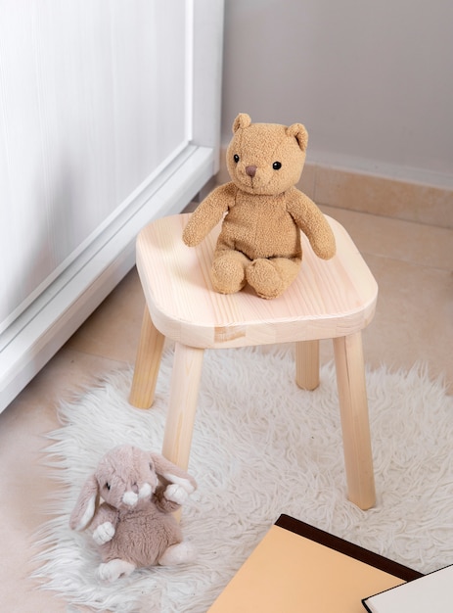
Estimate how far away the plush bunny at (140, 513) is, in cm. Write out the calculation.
Edges: (121, 446), (121, 577)
True span ≈ 16.9 cm
Span in the image = 577 - 446 = 131 px
Focal length ≈ 790 px
Depth = focal length × true span / span in the image = 790 × 16.9 / 131 = 101.9 cm
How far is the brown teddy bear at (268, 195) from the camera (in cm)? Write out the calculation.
Edges: (261, 122), (262, 298)
True span ≈ 22.8 cm
Span in the image = √((262 - 261)² + (298 - 122)²) = 176 px
Depth = focal length × true span / span in the image = 790 × 22.8 / 176 = 102.3 cm
